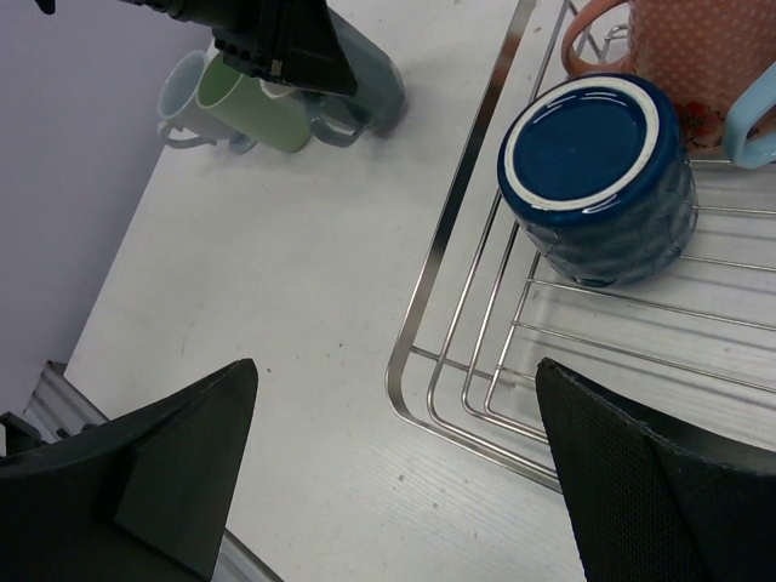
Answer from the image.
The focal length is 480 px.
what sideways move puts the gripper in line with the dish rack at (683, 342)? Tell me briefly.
Should be 16.5 cm to the right.

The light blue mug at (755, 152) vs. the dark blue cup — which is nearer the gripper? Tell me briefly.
Looks like the dark blue cup.

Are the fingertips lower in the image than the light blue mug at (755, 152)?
Yes.

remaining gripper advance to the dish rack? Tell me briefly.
Looks like 7.2 cm.

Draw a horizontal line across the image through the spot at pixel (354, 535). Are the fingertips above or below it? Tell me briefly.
The fingertips appear above the spot at pixel (354, 535) in the image.

